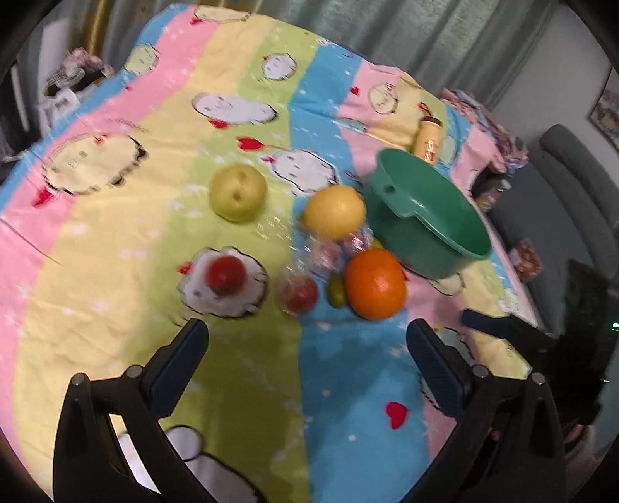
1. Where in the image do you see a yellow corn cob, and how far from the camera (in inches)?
not in view
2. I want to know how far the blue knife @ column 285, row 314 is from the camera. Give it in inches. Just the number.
not in frame
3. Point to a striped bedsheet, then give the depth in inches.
column 116, row 239, 6.2 inches
